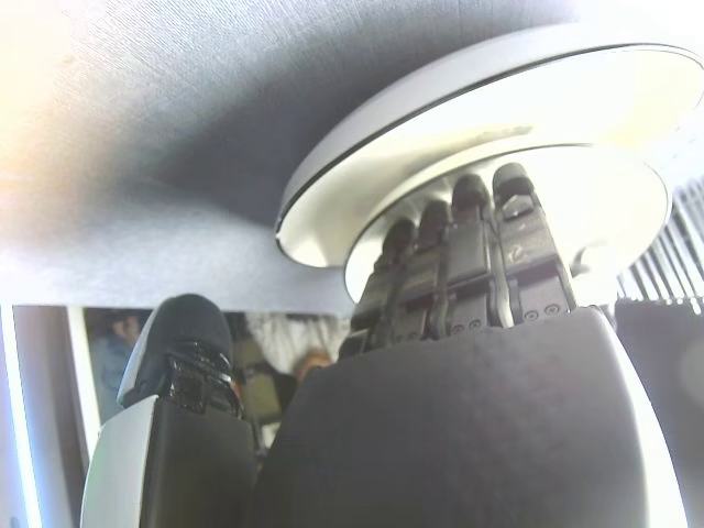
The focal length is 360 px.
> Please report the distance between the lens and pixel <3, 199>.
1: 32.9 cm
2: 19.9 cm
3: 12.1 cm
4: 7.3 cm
3: 12.1 cm
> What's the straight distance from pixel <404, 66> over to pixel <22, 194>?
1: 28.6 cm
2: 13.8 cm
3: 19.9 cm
2: 13.8 cm
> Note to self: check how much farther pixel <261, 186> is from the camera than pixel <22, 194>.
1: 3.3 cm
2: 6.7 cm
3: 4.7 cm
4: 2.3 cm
3: 4.7 cm
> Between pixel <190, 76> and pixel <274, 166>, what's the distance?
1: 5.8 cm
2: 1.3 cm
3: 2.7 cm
1: 5.8 cm
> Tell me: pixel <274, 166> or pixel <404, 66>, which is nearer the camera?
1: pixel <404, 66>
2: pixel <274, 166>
1: pixel <404, 66>
